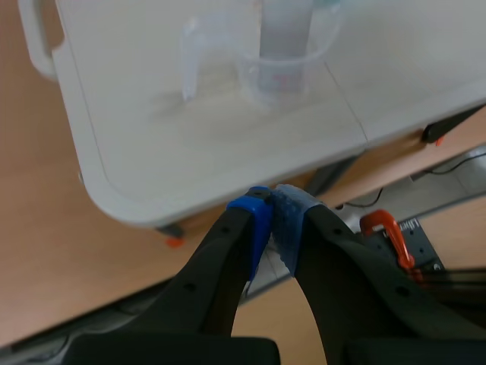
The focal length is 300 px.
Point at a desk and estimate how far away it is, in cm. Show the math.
Pixel: (153, 152)
Opposite edges: (67, 113), (455, 113)
Apparent span = 455 - 67 = 388 px
Real span ~ 41.9 cm
Distance = focal length * real span / apparent span = 300 * 41.9 / 388 = 32.4 cm
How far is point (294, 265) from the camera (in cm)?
11.5
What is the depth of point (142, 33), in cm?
33.7
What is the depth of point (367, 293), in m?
0.07
